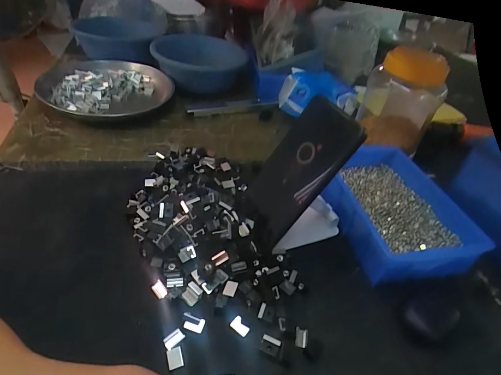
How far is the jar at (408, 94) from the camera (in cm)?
50.6
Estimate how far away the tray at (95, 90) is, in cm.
59.7
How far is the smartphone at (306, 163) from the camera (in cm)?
33.6
